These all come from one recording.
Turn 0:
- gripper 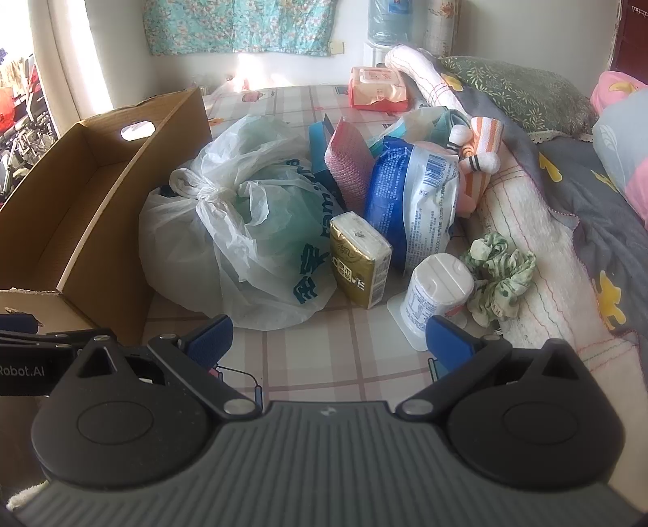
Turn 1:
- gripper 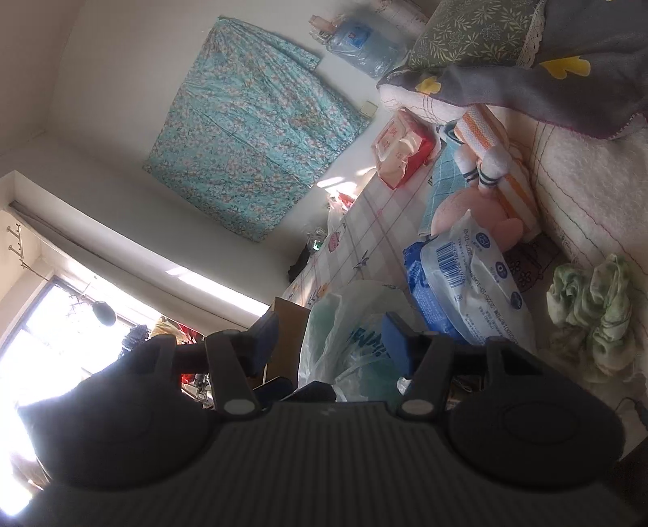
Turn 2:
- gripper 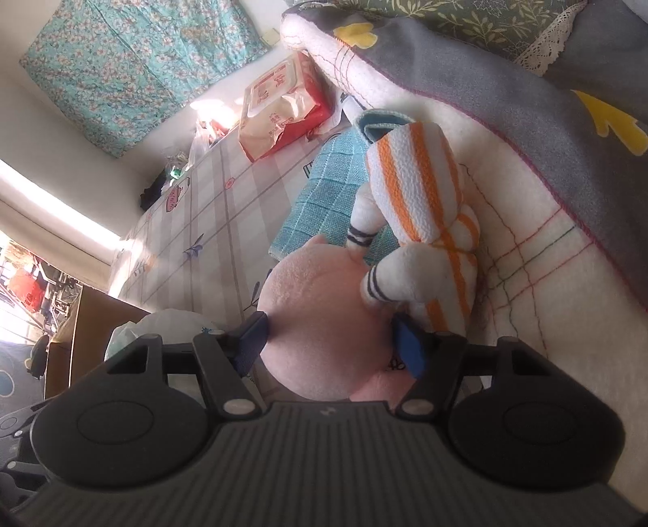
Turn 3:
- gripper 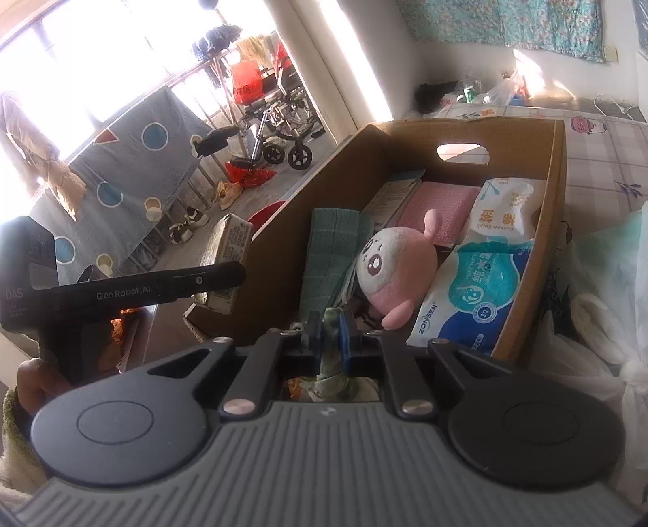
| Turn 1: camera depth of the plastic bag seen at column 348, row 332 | 32.0 cm |
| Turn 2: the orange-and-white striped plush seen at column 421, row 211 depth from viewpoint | 12.3 cm |
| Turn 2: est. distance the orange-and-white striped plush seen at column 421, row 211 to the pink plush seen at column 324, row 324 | 6.5 cm |
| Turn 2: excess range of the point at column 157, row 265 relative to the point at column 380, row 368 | 30.6 cm |
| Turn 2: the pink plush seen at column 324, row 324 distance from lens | 13.4 cm |
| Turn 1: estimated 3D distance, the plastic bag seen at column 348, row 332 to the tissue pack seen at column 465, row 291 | 15.0 cm |
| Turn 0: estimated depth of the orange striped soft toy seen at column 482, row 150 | 31.4 cm |
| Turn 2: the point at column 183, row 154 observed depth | 169.1 cm |
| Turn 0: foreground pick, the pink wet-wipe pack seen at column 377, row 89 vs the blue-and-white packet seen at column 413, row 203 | the blue-and-white packet |
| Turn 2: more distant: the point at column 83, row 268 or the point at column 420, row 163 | the point at column 83, row 268 |
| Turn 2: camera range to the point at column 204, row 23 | 119.6 cm |
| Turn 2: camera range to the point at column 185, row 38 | 122.7 cm |
